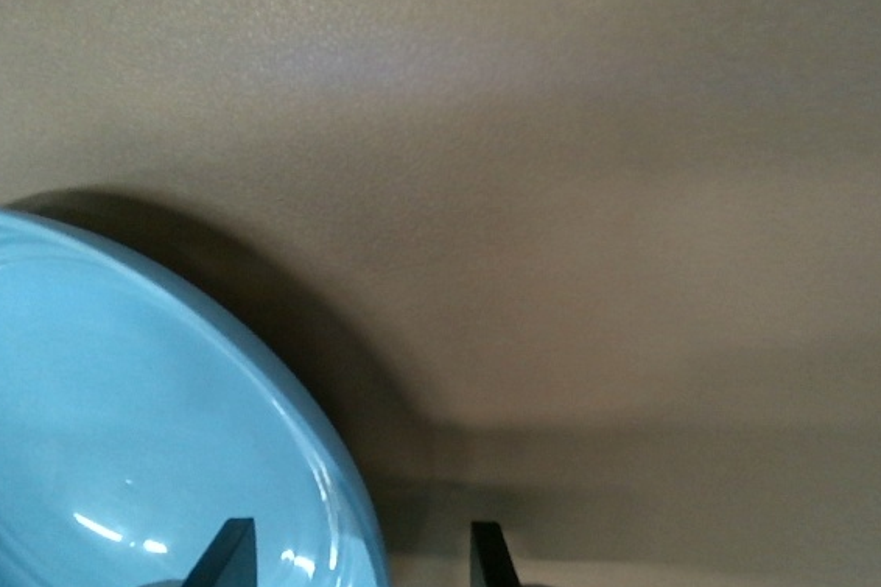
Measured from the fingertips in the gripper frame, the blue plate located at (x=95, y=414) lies 3.3 inches left, 1.3 inches up and 1.0 inches forward.
